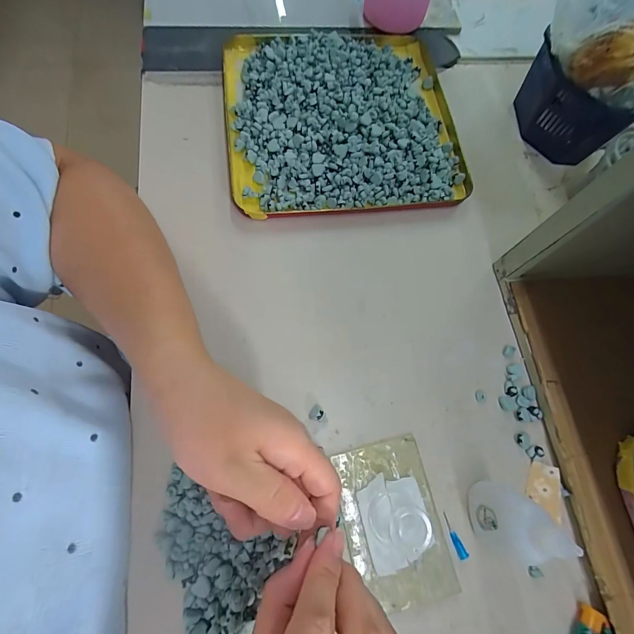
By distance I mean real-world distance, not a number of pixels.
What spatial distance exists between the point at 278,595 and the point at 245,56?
1.635ft

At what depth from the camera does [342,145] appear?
333 millimetres

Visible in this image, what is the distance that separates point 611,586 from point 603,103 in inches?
16.10

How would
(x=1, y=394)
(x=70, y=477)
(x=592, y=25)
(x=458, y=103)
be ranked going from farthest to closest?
1. (x=458, y=103)
2. (x=592, y=25)
3. (x=70, y=477)
4. (x=1, y=394)

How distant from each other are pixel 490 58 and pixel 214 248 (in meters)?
0.453

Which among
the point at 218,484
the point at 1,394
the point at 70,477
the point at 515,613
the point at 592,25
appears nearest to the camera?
the point at 218,484

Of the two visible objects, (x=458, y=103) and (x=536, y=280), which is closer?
(x=536, y=280)

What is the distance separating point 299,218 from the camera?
1.066 feet

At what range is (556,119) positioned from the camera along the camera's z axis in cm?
36.3

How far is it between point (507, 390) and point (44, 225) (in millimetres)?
376

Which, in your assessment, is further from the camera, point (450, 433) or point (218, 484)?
point (450, 433)

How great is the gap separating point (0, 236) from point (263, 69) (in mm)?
311

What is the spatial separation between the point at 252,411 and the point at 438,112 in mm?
390

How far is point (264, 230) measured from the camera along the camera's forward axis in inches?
12.60

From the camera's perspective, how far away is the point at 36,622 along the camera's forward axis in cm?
17.6

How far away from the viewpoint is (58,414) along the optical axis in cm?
20.9

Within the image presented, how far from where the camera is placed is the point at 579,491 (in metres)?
0.254

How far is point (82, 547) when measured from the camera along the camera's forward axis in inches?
8.05

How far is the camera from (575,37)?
321 mm

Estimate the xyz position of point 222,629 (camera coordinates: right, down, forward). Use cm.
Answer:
(-5.9, 19.5, 21.1)

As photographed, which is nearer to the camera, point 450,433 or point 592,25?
point 450,433

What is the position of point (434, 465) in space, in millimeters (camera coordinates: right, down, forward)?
(93, 118, 267)

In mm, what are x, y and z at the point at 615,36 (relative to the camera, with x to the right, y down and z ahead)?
(255, -240, 289)
